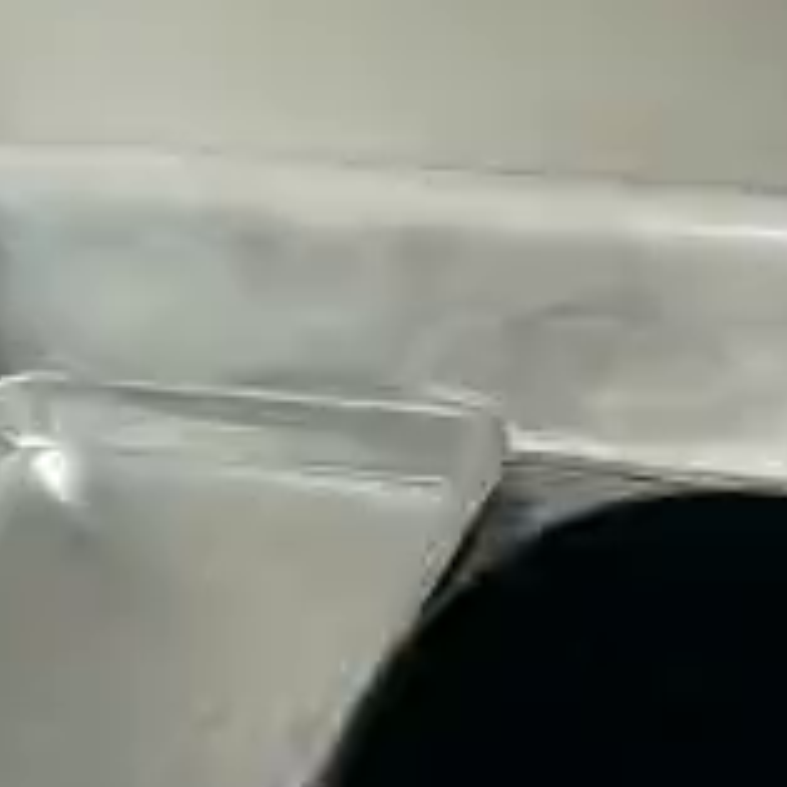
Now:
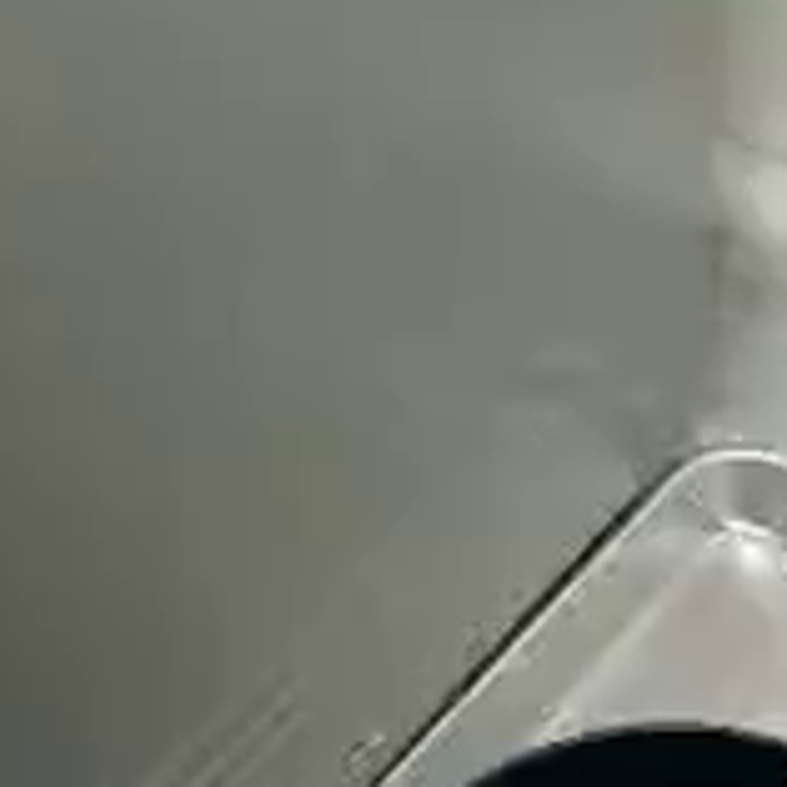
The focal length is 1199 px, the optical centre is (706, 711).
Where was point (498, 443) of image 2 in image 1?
out of view
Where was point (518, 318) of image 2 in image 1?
out of view
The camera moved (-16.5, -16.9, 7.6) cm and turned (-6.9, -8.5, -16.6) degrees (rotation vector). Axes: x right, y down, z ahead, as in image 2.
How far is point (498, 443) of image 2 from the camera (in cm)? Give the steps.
Match in image 1: out of view, so can't triangulate
Depth ≈ 30.6 cm
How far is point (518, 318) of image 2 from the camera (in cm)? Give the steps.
Match in image 1: out of view, so can't triangulate
Depth ≈ 28.7 cm
